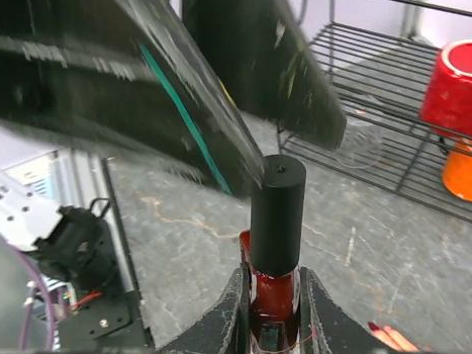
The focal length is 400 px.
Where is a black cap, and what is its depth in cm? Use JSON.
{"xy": [277, 202], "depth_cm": 10.4}
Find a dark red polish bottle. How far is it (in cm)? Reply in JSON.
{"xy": [270, 247], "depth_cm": 11.5}
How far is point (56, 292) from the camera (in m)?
0.593
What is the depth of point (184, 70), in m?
0.089
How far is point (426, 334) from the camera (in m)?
0.514
